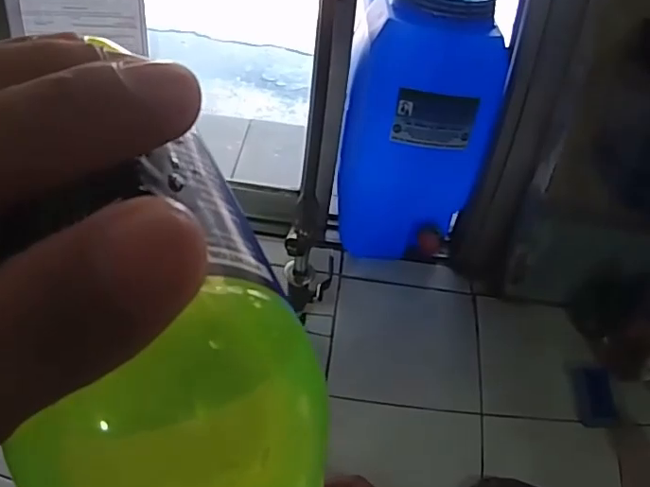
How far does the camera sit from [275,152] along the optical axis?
3.476ft

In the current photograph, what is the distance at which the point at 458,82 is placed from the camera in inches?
25.39

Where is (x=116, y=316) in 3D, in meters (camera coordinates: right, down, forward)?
(-0.024, 0.009, 0.063)

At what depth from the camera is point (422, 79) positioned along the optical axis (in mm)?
637

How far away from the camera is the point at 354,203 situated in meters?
0.818

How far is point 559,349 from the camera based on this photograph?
78.5 centimetres

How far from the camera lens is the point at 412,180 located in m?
0.759

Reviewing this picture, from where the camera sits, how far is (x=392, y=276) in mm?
881

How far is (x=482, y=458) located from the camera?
65.3cm

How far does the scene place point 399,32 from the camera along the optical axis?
24.51 inches
